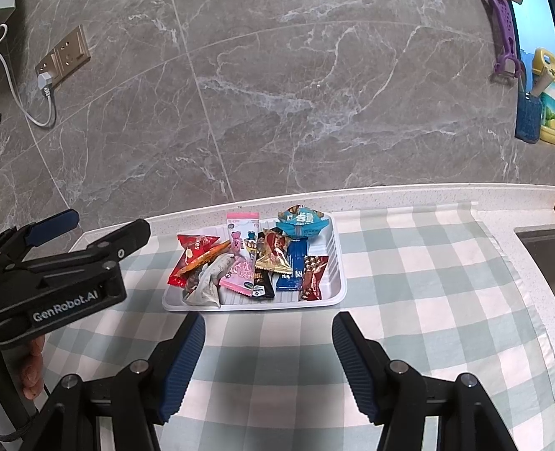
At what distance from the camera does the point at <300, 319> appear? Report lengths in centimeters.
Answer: About 32.6 centimetres.
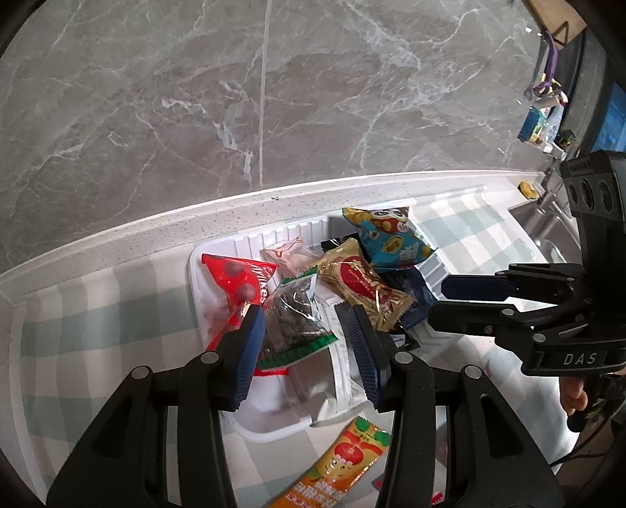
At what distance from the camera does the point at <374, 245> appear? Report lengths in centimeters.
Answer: About 23.4 centimetres.
